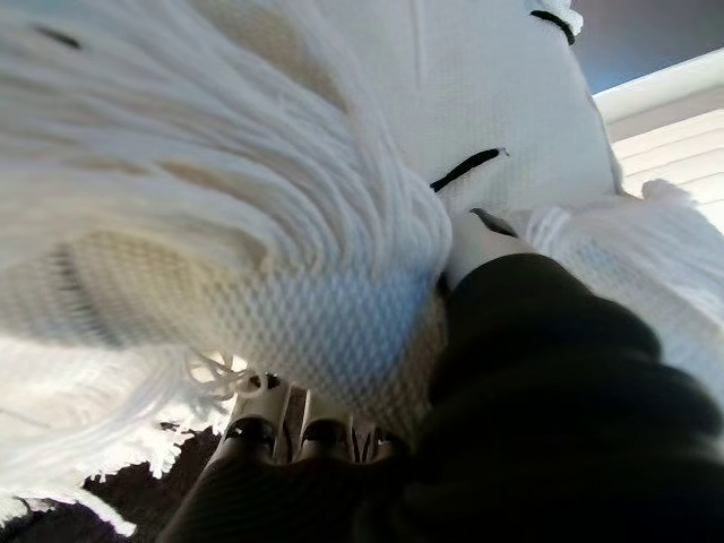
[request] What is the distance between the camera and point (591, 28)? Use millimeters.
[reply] 536
